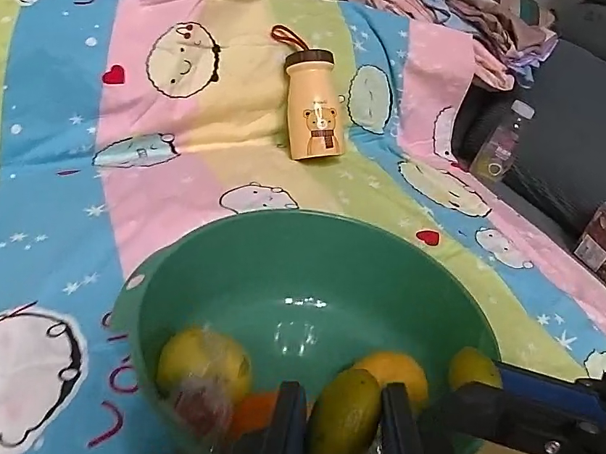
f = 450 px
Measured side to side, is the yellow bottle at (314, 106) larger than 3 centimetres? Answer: yep
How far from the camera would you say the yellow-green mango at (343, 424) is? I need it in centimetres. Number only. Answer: 11.3
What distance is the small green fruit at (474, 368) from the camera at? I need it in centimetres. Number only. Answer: 15.8
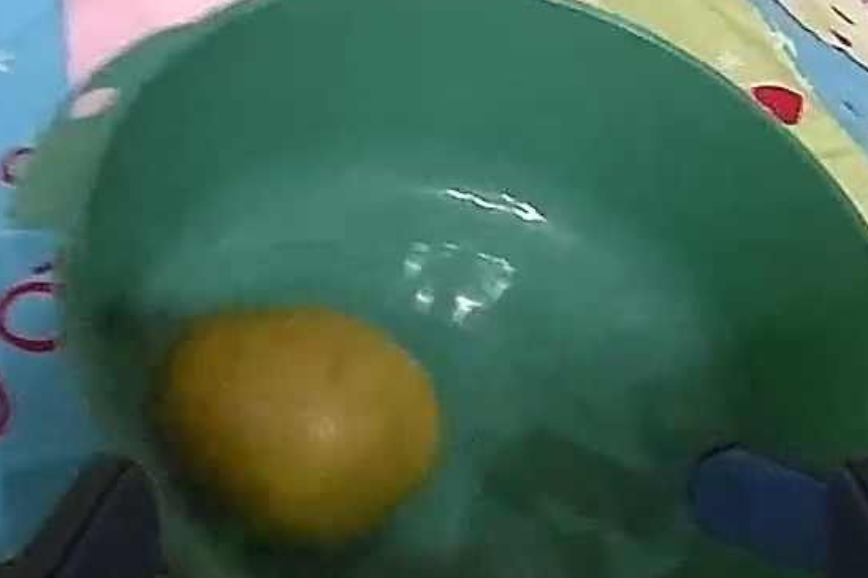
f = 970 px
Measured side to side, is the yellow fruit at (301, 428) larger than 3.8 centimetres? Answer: yep
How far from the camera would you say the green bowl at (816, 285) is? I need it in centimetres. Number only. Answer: 26.9
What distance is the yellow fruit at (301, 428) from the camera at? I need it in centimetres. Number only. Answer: 19.0
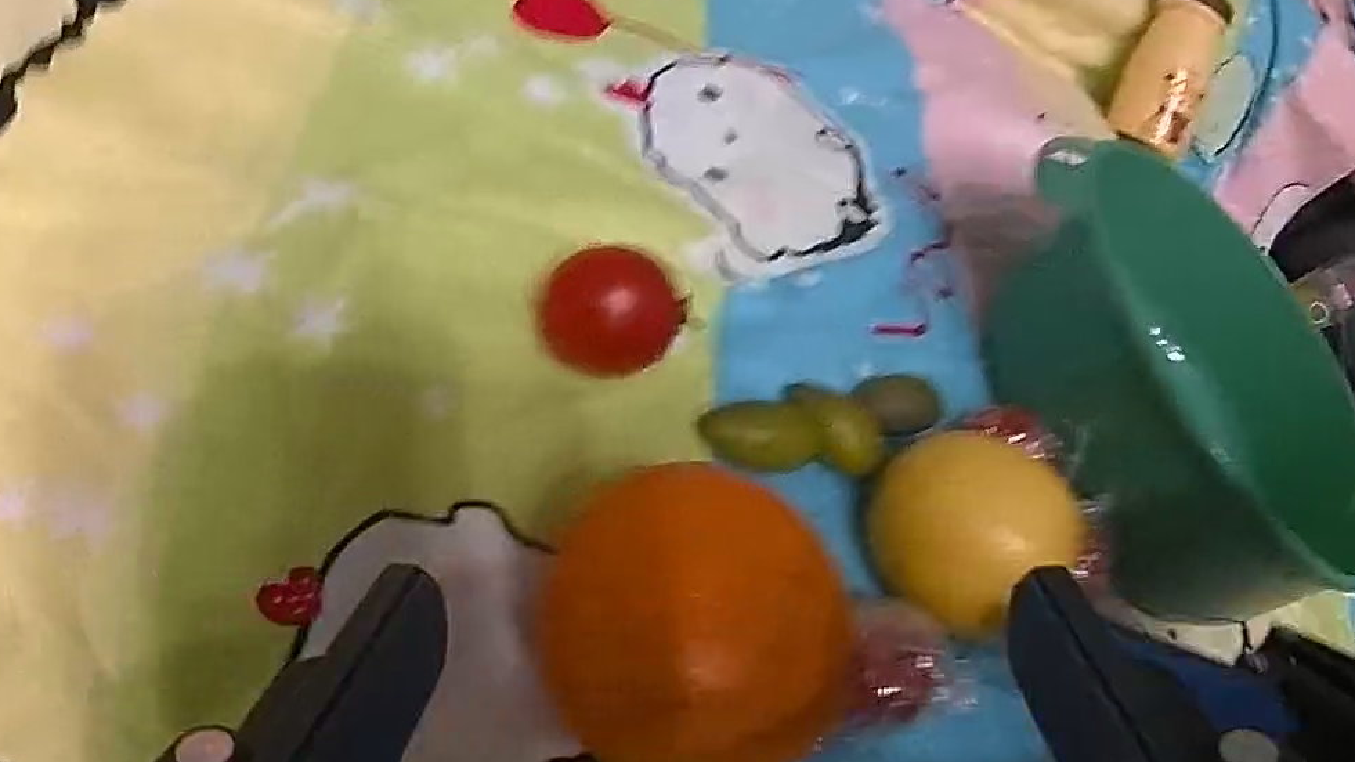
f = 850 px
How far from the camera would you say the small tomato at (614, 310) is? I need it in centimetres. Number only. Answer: 19.7
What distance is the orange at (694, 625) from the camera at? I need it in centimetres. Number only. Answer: 13.9
